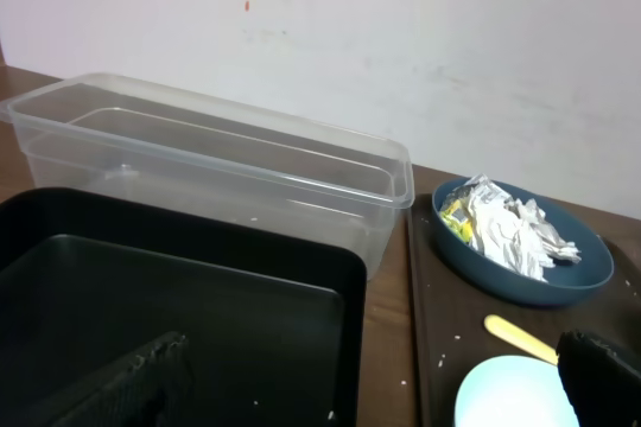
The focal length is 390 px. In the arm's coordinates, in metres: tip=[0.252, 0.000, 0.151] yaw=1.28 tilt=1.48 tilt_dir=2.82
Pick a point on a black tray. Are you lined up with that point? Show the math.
Black tray: pixel (118, 272)
Where the gripper would land if lowered vertically: below the image
Gap right in the image ≈ -0.162 m
Gap up in the image ≈ 0.167 m
Image right, in the arm's axes = (cos(yaw), sin(yaw)) = (cos(1.28), sin(1.28)) = (0.287, 0.958)
Image up, in the arm's axes = (-sin(yaw), cos(yaw)) = (-0.958, 0.287)
Move = gap right × image right + gap up × image up = -0.162 × (0.287, 0.958) + 0.167 × (-0.958, 0.287) = (-0.206, -0.107) m
Target = tip + move = (0.252, 0.000) + (-0.206, -0.107) = (0.046, -0.107) m
Length of the move = √((-0.206)² + (-0.107)²) = 0.232 m
Lined up (within 0.02 m)? 0.232 ≥ 0.02, so no
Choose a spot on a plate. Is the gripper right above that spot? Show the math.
Plate: pixel (511, 393)
Where the gripper would land if lowered vertically: below the image
Gap right in the image ≈ 0.132 m
Gap up in the image ≈ 0.094 m
Image right, in the arm's axes = (cos(yaw), sin(yaw)) = (cos(1.28), sin(1.28)) = (0.287, 0.958)
Image up, in the arm's axes = (-sin(yaw), cos(yaw)) = (-0.958, 0.287)
Move = gap right × image right + gap up × image up = 0.132 × (0.287, 0.958) + 0.094 × (-0.958, 0.287) = (-0.052, 0.153) m
Target = tip + move = (0.252, 0.000) + (-0.052, 0.153) = (0.200, 0.153) m
Length of the move = √((-0.052)² + 0.153²) = 0.162 m
Lined up (within 0.02 m)? 0.162 ≥ 0.02, so no
